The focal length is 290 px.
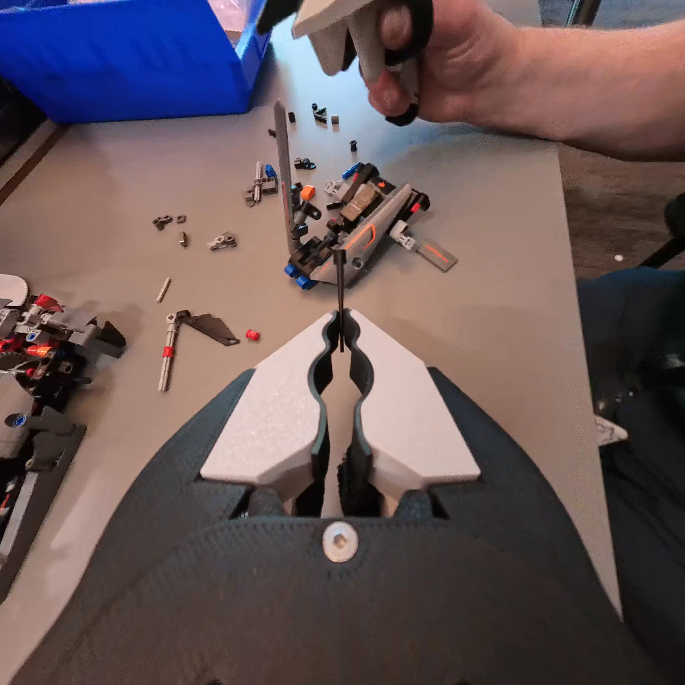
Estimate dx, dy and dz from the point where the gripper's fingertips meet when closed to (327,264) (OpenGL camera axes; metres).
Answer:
(-0.011, 0.044, -0.068)

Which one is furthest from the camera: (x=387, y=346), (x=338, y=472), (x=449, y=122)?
(x=449, y=122)

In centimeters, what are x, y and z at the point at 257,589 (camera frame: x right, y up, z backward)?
(-1.3, -3.8, -4.4)

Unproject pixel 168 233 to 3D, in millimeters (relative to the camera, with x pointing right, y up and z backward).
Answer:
(-170, 107, -281)

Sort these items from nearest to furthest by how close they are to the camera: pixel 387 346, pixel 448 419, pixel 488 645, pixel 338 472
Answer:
pixel 488 645, pixel 448 419, pixel 387 346, pixel 338 472

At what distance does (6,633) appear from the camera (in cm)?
16.2

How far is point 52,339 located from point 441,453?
28.3 centimetres

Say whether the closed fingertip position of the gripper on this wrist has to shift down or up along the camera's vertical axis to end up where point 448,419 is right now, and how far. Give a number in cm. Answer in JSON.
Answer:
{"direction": "down", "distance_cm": 3.6}

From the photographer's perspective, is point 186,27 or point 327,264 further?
point 186,27

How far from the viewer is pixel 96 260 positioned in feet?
0.904

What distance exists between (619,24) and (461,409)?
2966 mm

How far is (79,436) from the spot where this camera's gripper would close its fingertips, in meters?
0.208

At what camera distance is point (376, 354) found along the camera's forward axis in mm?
101

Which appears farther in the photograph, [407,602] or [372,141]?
[372,141]

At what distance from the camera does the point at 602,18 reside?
173.2cm

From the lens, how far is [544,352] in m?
0.200

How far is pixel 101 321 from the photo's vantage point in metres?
0.245

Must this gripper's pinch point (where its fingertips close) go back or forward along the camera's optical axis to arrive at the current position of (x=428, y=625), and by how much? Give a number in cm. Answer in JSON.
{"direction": "back", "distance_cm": 11.1}

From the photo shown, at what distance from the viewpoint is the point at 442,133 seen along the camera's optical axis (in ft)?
0.993

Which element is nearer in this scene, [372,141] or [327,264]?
[327,264]

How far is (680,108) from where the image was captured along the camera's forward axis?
0.779ft

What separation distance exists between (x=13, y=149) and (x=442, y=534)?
1.972 feet

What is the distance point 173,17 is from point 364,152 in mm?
212

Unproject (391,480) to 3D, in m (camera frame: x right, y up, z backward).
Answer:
(0.012, -0.032, -0.068)

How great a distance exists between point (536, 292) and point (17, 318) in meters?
0.396

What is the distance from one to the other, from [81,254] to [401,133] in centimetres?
34.9

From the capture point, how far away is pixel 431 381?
0.293 feet
